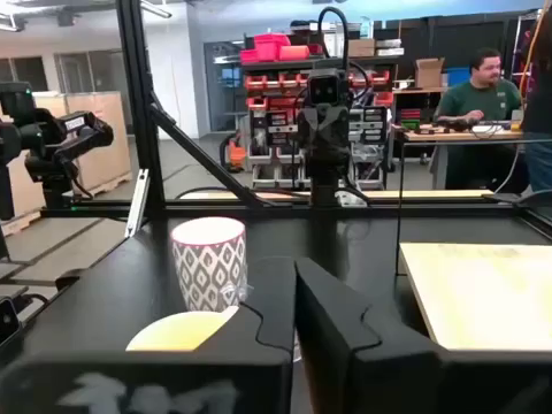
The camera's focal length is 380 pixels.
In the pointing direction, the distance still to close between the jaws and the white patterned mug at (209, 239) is 19.2cm.
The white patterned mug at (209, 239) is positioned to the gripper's left.
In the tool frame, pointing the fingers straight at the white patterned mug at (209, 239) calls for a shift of 5.1cm left and 8.0cm down.
